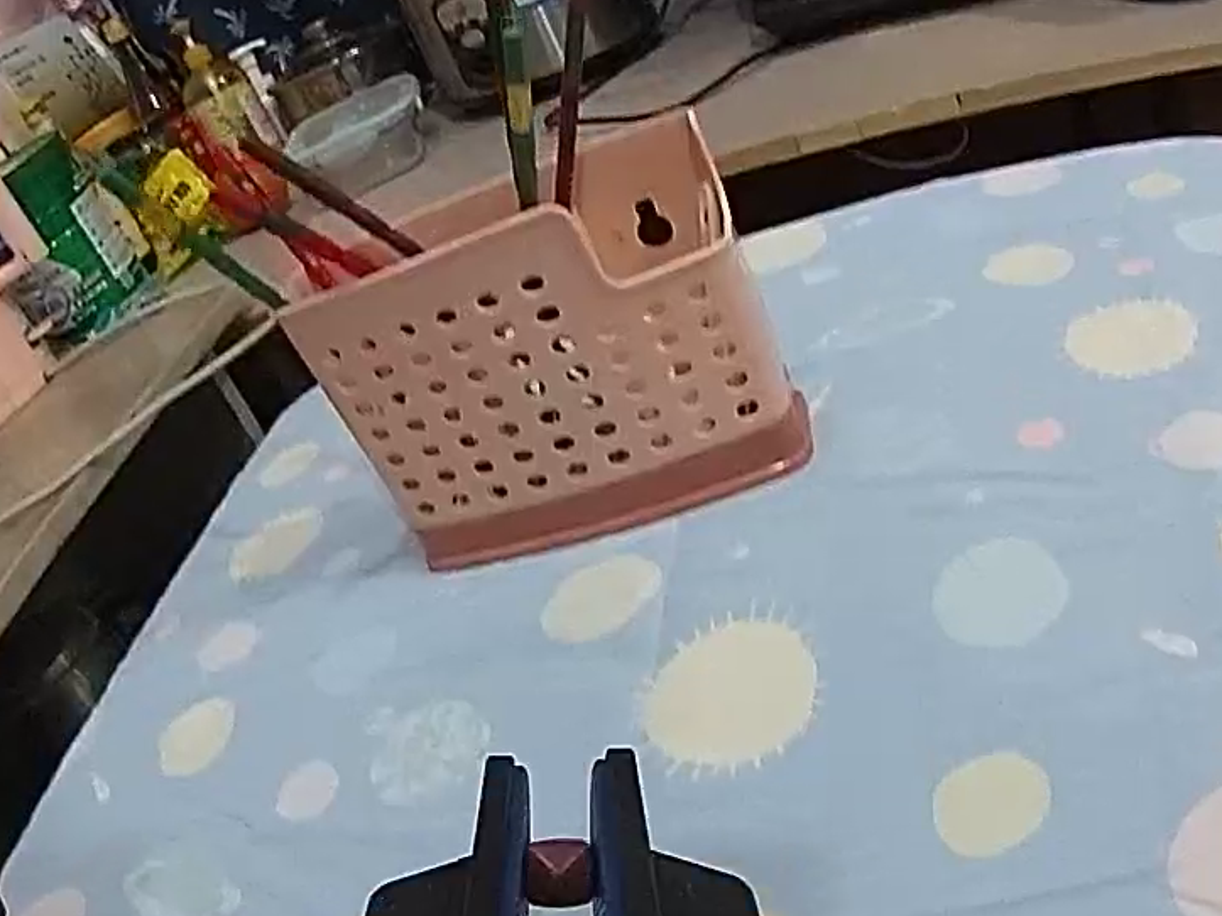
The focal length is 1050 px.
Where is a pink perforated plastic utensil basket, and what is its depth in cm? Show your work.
Location: (560, 377)
Endpoints: (354, 432), (754, 281)
Apparent size = √((754 − 354)² + (432 − 281)²) = 428 px
True size ≈ 18.0 cm
Distance from the camera = focal length × true size ÷ apparent size = 1050 × 18.0 ÷ 428 = 44.2 cm
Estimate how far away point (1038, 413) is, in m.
0.389
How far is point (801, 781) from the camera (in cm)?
31.2
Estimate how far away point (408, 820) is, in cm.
37.0
